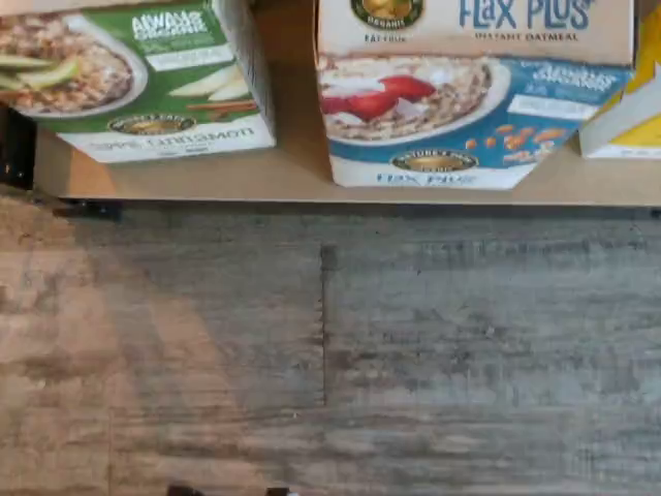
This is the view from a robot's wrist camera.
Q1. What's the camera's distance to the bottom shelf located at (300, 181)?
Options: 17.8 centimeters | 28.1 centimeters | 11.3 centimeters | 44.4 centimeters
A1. 44.4 centimeters

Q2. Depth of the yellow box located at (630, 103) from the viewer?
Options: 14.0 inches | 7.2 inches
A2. 14.0 inches

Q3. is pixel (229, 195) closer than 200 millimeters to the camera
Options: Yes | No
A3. No

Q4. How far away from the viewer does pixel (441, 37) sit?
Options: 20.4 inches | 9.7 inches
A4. 9.7 inches

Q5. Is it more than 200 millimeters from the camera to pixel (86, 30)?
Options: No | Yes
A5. Yes

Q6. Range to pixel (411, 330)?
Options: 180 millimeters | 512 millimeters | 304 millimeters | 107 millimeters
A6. 512 millimeters

